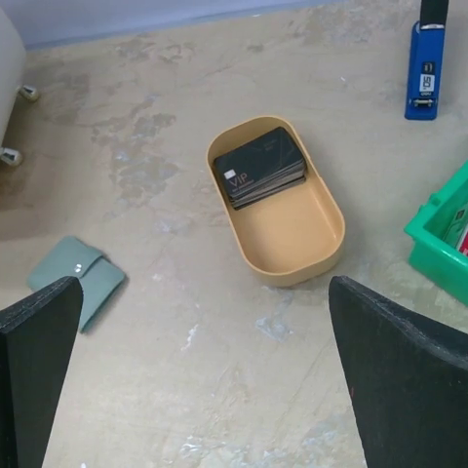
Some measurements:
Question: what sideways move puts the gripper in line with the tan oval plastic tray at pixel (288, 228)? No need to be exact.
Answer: It comes to 85 millimeters right.

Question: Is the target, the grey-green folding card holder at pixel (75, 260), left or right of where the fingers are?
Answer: Looks like left.

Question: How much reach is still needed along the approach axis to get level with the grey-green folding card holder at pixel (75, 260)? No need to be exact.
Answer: 209 millimeters in the pointing direction.

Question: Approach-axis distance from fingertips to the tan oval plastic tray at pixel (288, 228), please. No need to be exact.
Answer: 208 millimeters or so.

